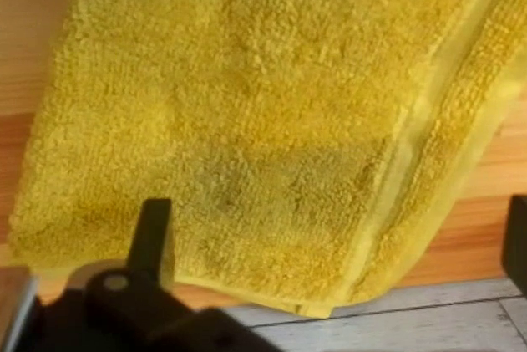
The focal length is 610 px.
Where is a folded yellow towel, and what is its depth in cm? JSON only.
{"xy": [276, 59], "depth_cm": 21.3}
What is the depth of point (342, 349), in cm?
27.3
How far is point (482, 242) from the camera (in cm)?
28.3
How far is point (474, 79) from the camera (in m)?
0.225
